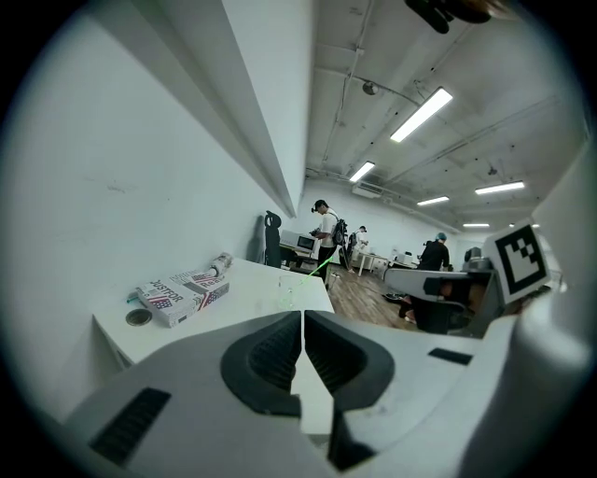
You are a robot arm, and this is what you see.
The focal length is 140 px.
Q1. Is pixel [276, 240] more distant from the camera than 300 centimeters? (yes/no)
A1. No.

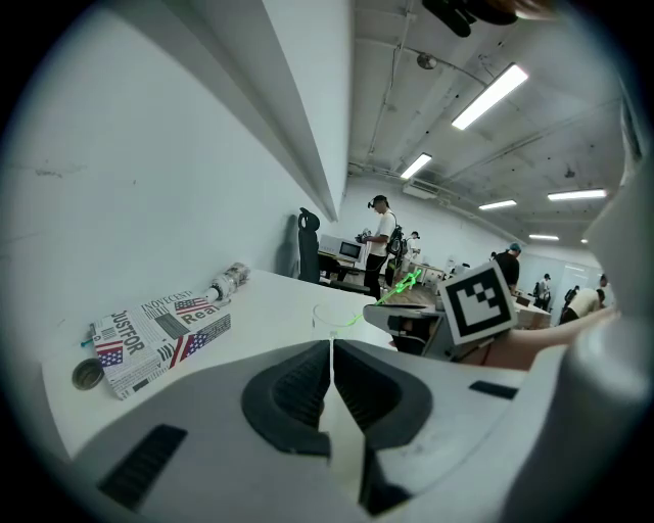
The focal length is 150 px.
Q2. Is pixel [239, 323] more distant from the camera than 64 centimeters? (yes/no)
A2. No.

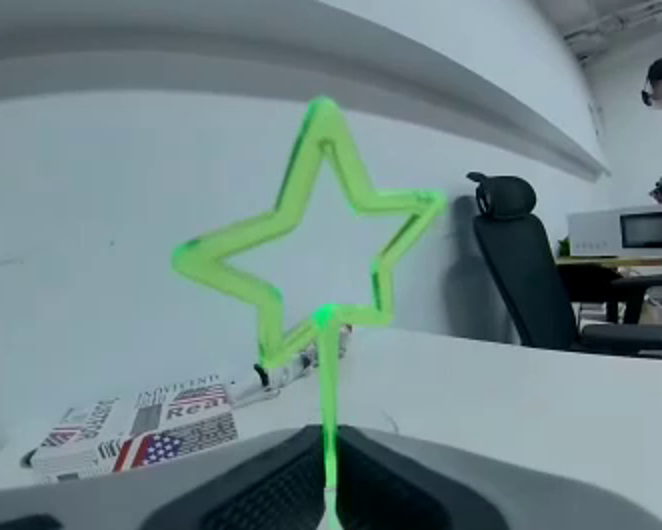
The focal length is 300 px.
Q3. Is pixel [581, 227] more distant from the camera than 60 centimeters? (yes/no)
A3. Yes.

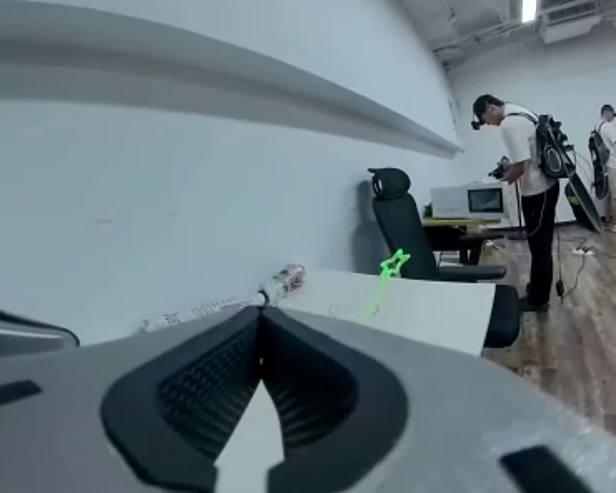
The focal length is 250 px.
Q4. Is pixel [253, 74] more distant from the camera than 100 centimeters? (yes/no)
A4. No.

